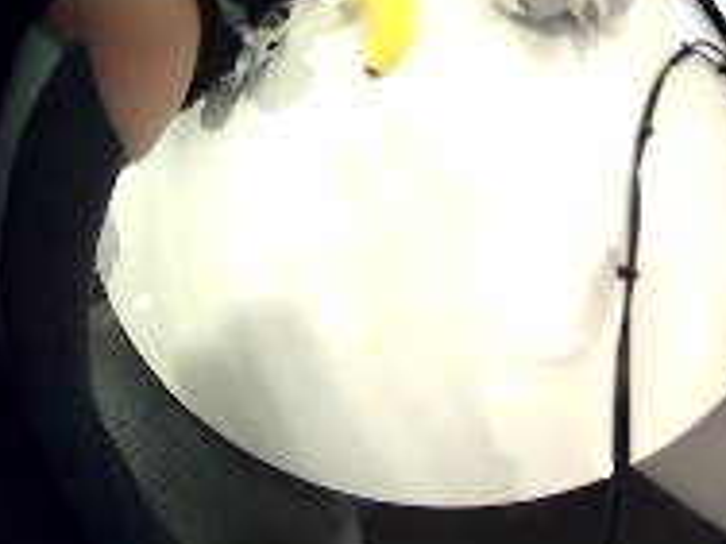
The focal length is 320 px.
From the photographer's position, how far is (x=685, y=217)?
153 millimetres

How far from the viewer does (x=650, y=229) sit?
160mm

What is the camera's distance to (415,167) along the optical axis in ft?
0.594

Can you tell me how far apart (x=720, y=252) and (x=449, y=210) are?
0.248 meters

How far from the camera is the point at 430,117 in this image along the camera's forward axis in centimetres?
18.0

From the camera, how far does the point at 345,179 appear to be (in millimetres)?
188

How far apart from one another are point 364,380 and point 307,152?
14.0cm

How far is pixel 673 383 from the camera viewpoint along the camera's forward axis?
15.4 cm

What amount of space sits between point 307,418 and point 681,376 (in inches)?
10.85

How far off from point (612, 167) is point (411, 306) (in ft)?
0.559

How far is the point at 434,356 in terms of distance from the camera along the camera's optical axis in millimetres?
179

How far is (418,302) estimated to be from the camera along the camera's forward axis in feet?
0.591

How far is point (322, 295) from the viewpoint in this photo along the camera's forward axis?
0.621ft

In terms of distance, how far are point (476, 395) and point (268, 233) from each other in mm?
157

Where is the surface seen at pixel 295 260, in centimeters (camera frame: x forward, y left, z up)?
(19.3, 4.1, 0.6)

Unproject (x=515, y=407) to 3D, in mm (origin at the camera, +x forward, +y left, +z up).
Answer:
(172, -85, -88)

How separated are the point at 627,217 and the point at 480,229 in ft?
0.362

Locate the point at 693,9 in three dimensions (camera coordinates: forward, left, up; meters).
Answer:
(0.133, -0.390, 0.333)
